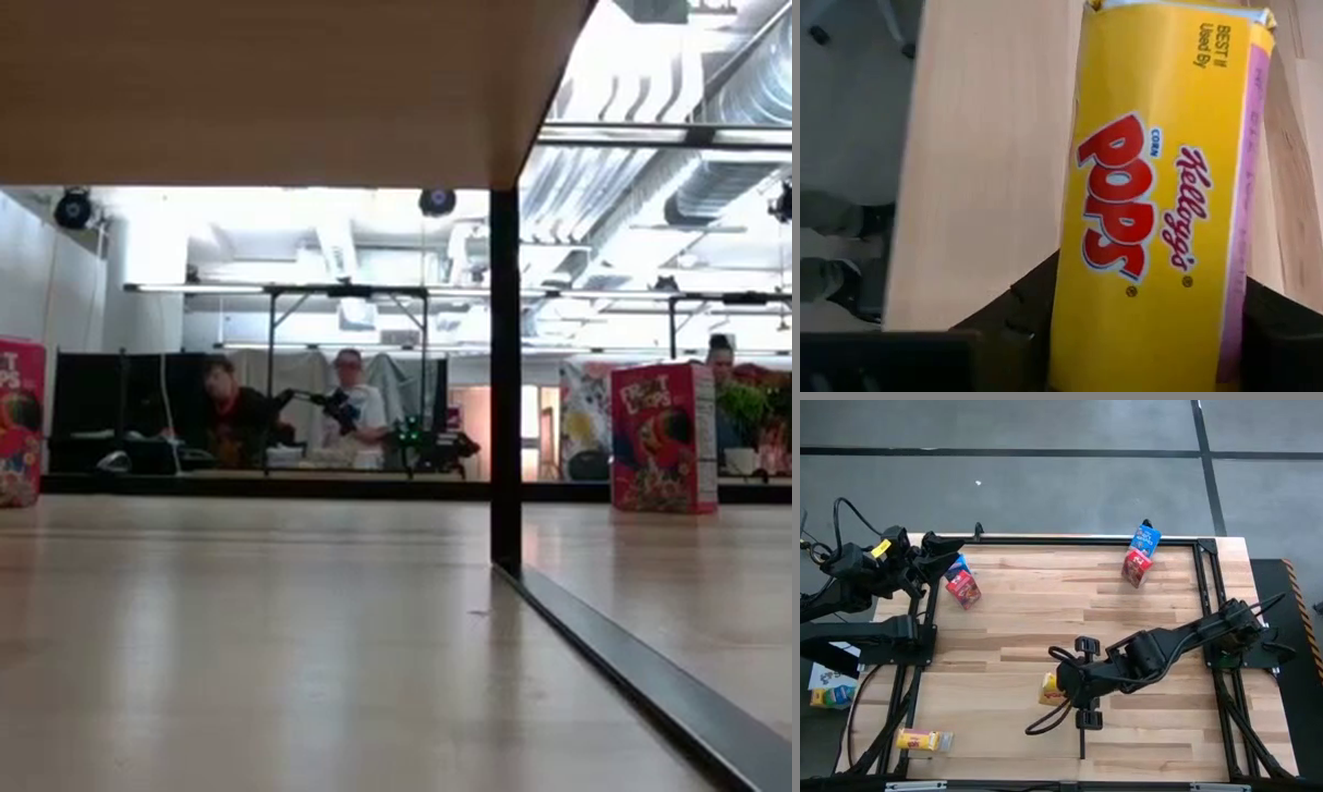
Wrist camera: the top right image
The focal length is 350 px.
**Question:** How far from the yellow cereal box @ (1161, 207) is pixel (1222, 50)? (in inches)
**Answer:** Best guess: 1.2 inches.

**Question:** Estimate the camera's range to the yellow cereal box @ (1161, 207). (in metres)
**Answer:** The depth is 0.063 metres.

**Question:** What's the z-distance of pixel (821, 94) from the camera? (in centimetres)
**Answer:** Around 148.4 centimetres.

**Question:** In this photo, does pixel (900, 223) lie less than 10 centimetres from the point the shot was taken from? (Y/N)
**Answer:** N.

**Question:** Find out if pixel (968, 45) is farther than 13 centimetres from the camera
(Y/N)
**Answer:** Y.

